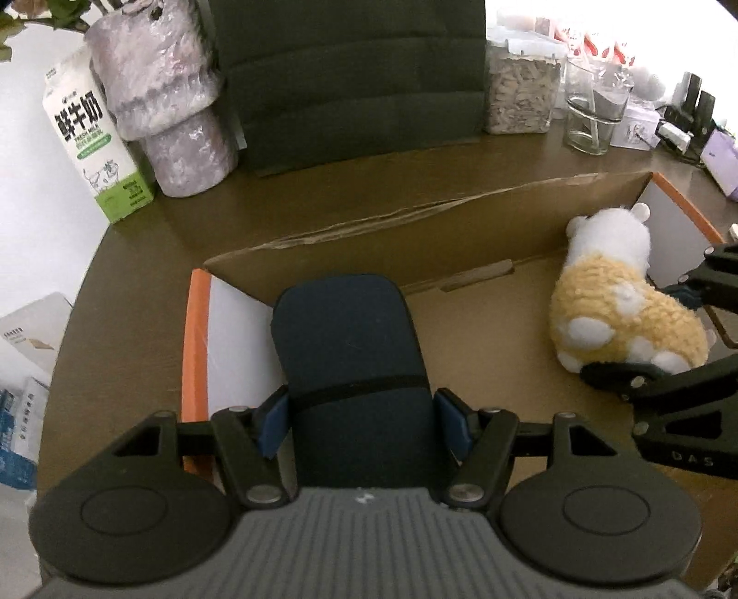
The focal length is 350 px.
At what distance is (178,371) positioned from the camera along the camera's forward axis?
21.6cm

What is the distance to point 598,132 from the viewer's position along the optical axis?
310mm

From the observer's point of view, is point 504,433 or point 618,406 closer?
point 504,433

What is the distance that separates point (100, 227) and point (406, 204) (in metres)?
0.379

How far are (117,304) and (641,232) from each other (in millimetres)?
428

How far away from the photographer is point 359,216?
29.0cm

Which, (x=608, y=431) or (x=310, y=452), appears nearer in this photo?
(x=310, y=452)

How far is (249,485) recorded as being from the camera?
0.200 ft

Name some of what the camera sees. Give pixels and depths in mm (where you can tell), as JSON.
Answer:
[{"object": "glass", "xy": [592, 115]}, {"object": "open cardboard box", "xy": [415, 216], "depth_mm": 179}, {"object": "dark navy case", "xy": [348, 364], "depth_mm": 146}, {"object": "jar", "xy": [521, 92], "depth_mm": 303}, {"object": "milk carton", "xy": [92, 138], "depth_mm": 262}, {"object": "black paper bag", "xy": [350, 78], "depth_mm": 276}]

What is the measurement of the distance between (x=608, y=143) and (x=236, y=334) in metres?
0.462

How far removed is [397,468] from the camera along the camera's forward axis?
0.122 meters

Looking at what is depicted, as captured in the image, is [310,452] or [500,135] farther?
[500,135]

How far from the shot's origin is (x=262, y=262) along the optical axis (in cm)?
17.7

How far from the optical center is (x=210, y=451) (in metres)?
0.090

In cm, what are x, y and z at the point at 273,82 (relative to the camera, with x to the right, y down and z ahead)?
(-8.8, -21.5, 26.7)

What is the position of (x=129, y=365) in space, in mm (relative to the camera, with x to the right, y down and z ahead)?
(-187, 45, 223)

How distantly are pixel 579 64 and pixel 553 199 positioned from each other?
316 millimetres

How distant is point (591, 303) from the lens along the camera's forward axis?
148 mm
